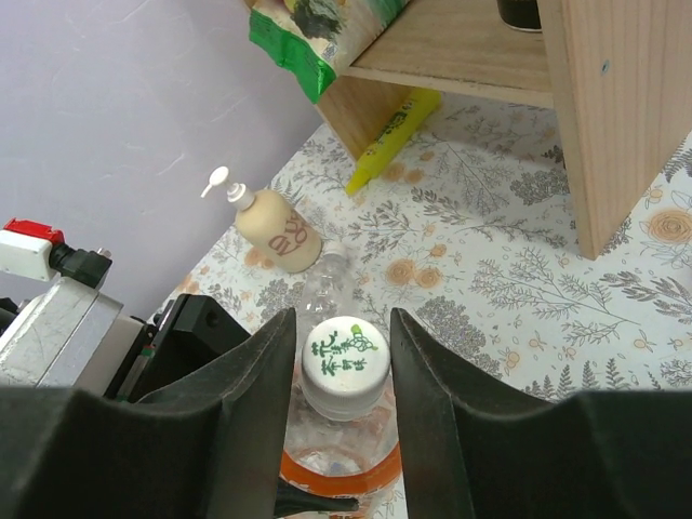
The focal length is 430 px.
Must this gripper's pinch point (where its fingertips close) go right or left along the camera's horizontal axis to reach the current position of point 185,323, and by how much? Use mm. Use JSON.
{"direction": "left", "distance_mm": 74}

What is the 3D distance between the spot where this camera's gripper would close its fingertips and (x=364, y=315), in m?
0.396

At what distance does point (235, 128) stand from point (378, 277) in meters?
0.410

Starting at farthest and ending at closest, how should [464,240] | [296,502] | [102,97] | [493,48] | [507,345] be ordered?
[102,97] → [464,240] → [507,345] → [493,48] → [296,502]

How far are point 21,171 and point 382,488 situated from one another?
680 mm

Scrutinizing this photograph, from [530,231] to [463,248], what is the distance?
78 mm

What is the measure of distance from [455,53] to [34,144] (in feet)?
1.925

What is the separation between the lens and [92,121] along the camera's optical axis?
627 millimetres

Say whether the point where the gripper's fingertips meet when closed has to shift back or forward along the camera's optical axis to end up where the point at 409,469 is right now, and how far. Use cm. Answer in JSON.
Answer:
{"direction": "back", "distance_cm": 4.9}

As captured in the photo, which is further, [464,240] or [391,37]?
[464,240]

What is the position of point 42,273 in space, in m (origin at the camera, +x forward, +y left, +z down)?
(0.157, 0.114, 0.003)

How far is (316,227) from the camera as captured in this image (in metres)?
0.675

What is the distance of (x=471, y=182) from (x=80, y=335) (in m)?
0.511

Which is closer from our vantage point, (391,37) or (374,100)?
(391,37)

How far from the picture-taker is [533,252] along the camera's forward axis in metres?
0.470

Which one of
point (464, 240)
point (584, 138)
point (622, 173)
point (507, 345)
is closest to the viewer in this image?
point (584, 138)

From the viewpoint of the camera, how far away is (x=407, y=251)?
560mm

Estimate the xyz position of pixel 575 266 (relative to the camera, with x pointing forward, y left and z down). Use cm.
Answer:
(43.9, -23.9, 0.2)

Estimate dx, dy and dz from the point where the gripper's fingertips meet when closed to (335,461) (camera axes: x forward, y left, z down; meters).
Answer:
(0.011, 0.003, 0.055)

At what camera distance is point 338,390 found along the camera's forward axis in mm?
130

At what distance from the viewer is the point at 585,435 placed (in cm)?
3.3

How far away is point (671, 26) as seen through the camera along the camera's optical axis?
12.68 inches

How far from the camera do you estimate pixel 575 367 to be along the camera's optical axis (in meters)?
0.391

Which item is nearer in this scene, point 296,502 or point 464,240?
point 296,502

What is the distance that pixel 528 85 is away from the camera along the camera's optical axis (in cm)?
30.5

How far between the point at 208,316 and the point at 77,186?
0.583 m

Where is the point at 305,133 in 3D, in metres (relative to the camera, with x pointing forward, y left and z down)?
(0.853, 0.082, -0.263)
